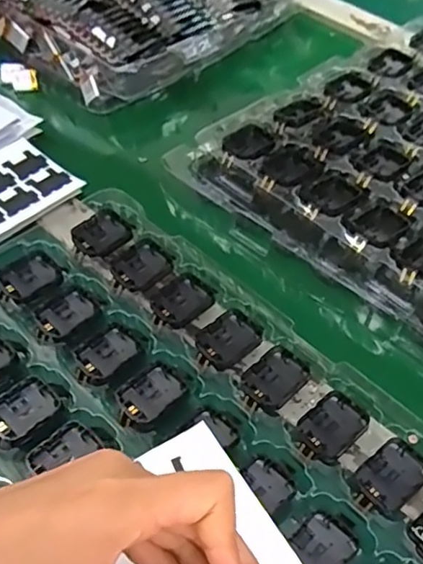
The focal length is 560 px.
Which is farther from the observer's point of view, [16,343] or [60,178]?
[60,178]

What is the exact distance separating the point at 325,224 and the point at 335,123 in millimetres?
134

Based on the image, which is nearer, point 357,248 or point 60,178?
point 357,248

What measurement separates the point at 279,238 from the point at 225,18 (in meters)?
0.30

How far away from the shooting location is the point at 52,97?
2.141 ft

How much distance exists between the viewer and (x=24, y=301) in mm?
410

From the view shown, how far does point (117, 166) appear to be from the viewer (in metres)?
0.66

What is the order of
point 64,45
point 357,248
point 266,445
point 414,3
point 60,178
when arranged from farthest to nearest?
point 414,3 > point 64,45 > point 60,178 > point 357,248 > point 266,445

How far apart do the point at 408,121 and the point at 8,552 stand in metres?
0.49

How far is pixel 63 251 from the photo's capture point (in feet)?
1.46

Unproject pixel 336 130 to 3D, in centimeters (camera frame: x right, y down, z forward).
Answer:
(11.0, -12.4, 52.6)

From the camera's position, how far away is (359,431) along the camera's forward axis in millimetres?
329

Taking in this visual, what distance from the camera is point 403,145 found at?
1.682 ft

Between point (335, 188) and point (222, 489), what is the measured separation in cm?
32.8

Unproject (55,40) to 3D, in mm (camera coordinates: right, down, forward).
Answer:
(-150, -224, 632)

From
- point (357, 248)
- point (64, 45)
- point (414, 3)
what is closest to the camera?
point (357, 248)

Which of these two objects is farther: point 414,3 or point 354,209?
point 414,3

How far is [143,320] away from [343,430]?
0.15 meters

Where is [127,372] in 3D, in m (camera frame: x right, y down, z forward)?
(-0.054, 0.061, 0.361)

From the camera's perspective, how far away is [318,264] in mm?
443

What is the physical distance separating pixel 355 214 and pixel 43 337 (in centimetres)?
24.7

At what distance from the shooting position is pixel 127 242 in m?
0.45

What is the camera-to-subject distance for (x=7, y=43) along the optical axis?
671 millimetres
